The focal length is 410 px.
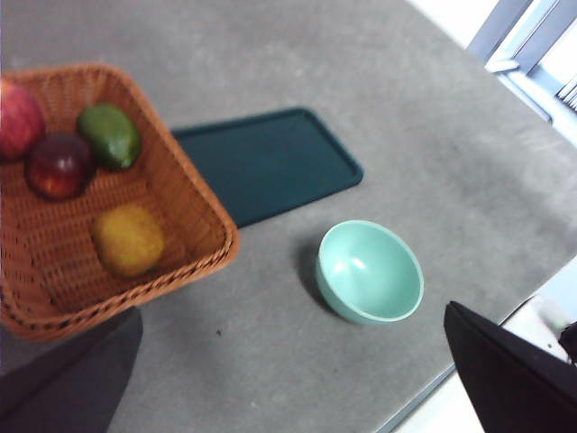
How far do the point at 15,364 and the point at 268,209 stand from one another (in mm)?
287

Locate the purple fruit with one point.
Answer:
[59, 165]

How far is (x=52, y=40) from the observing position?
559 millimetres

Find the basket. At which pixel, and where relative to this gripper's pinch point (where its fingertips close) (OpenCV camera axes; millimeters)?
(194, 195), offset (-103, -51, 288)

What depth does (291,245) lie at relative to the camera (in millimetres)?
486

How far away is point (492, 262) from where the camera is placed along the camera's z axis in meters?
0.58

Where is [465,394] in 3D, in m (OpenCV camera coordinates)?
(0.184, 0.192, 0.445)

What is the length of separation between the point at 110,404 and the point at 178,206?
0.34 metres

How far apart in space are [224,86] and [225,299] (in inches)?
13.80

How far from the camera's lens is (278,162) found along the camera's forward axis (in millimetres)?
555

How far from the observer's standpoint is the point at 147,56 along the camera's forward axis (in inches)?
23.75

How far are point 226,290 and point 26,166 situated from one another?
0.722 ft

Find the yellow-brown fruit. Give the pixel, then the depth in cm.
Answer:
(126,239), 36.0 cm

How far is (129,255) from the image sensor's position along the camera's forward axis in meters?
0.36

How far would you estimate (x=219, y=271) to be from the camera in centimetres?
43.3

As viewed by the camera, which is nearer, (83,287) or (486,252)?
(83,287)

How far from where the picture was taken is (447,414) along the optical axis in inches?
16.70

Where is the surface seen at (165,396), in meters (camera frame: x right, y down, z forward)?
(-0.109, 0.151, 0.346)

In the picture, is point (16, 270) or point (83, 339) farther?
point (16, 270)

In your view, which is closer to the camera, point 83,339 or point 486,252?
point 83,339
